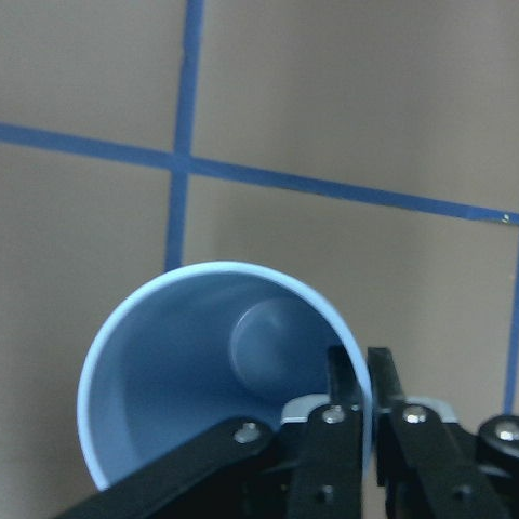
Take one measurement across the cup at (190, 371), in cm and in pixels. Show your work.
Physical size ≈ 9.5 cm
Opposite edges: (79, 382), (362, 355)
Size in pixels = sqrt((362 - 79)^2 + (382 - 355)^2) = 284 px
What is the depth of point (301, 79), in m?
0.30
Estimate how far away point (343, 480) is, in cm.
9.0
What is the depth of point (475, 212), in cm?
35.6
